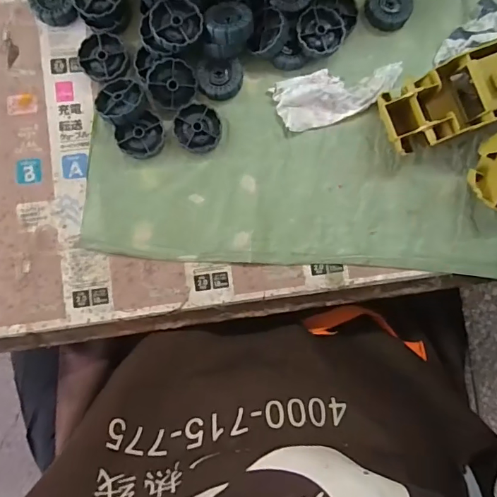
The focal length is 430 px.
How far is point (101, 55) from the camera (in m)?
0.349
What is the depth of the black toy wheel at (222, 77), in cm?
35.6
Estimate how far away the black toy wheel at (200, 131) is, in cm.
35.4
